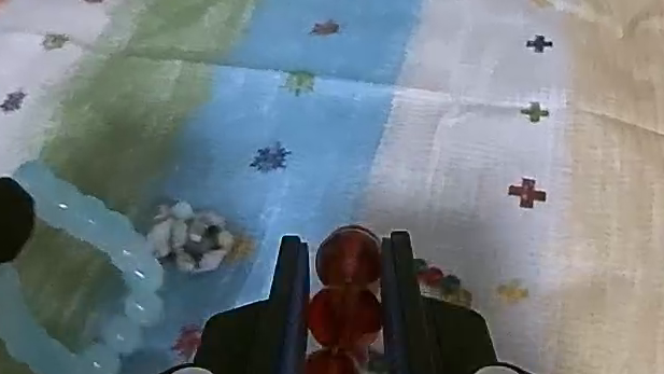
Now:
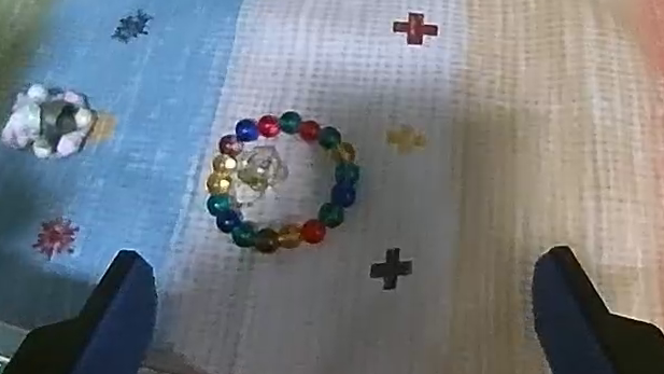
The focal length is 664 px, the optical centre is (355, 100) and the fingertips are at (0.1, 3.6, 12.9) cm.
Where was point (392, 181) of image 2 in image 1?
[499, 328]
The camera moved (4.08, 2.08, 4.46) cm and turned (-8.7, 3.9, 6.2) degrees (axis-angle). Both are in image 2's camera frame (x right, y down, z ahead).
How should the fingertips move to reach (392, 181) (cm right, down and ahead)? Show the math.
Same point in image 1: (499, 328)
Lens distortion: too large to triangulate
Depth ≈ 25.8 cm
Right of the camera = (x - centre x) · depth / focal length = (392 - 355) · 25.8 / 664 = 1.4 cm
Down from the camera = (y - centre y) · depth / focal length = (181 - 100) · 25.8 / 664 = 3.1 cm
Offset = (right, down, depth) - fingertips = (1.4, 3.1, 25.8) - (0.1, 3.6, 12.9) = (1.3, -0.5, 12.9) cm
Between the fingers? no
